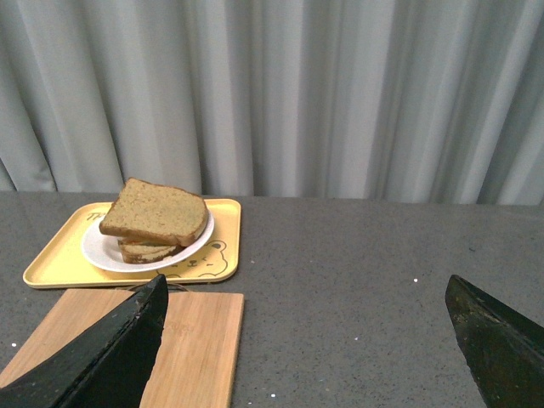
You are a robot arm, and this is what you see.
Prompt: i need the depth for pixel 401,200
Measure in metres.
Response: roughly 0.737 m

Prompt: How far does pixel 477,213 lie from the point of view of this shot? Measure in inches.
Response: roughly 25.8 in

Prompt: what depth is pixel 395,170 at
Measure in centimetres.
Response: roughly 71.9 cm

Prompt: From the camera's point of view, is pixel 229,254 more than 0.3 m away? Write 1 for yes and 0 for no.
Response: 1

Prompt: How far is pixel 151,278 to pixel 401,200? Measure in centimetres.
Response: roughly 53.2 cm

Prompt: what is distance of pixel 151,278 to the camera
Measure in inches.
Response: roughly 19.3 in

